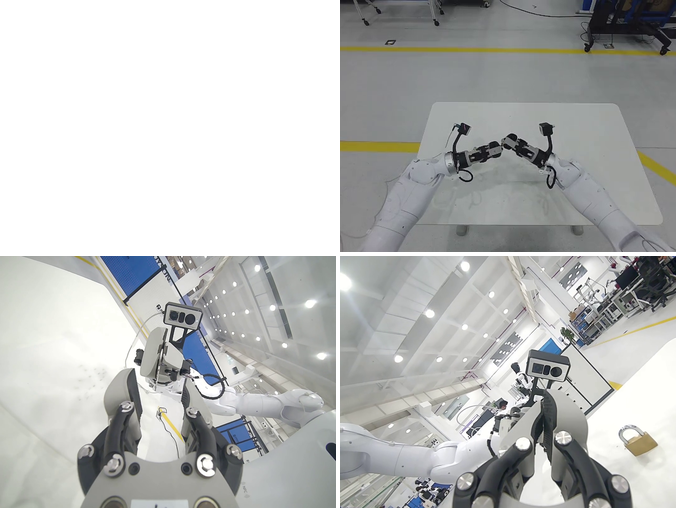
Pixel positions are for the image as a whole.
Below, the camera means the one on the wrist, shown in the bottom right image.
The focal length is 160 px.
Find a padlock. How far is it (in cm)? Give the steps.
Location: (638, 443)
Opposite edges: (627, 449), (644, 431)
Size in pixels = sqrt((644 - 627)^2 + (449 - 431)^2) = 25 px
True size: about 4.2 cm
Distance from the camera = focal length * true size / size in pixels = 160 * 4.2 / 25 = 26.9 cm
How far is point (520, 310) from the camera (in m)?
5.808
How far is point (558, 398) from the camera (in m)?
0.106
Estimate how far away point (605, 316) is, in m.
5.058
